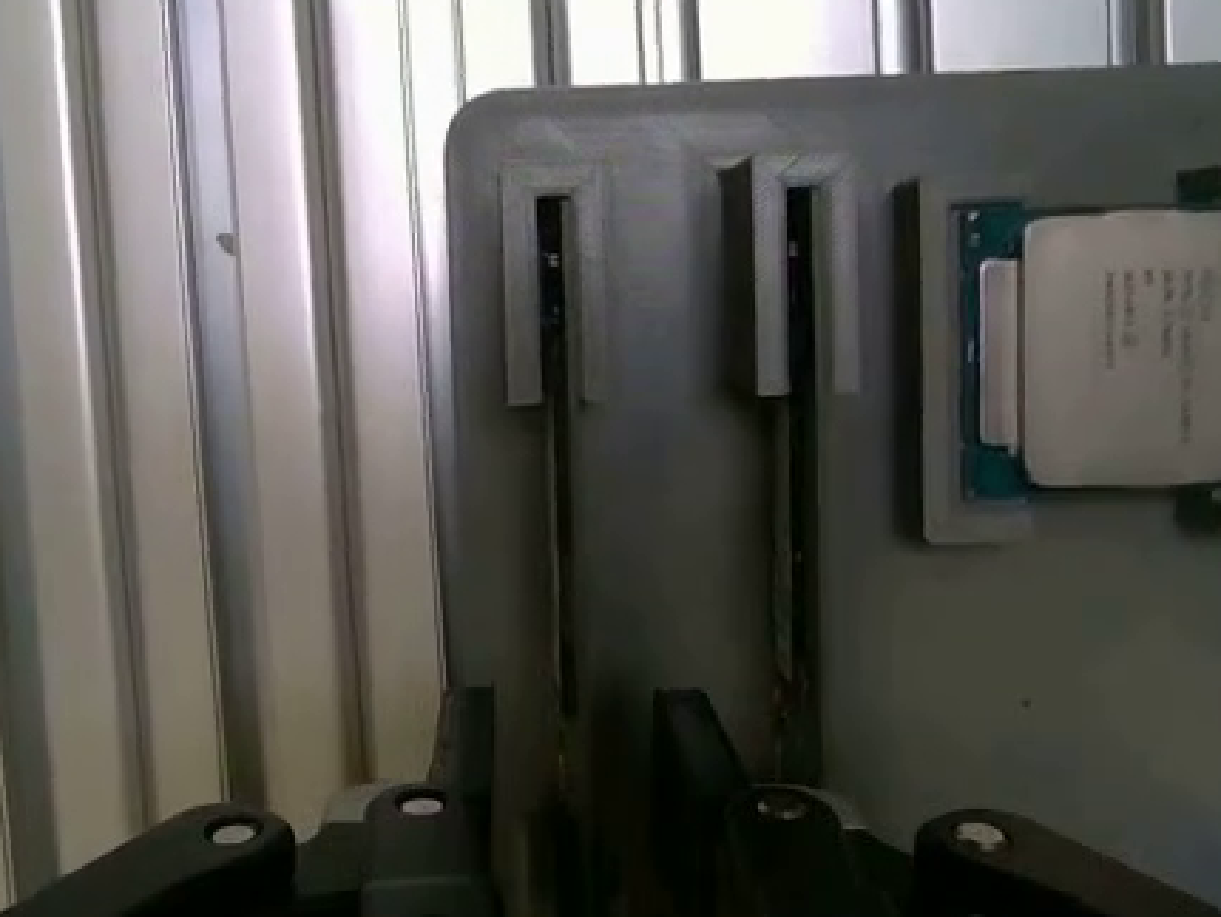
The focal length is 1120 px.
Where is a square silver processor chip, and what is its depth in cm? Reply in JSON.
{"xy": [1145, 305], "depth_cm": 16.9}
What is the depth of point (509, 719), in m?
0.189
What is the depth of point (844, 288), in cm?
16.1
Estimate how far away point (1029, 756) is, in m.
0.188
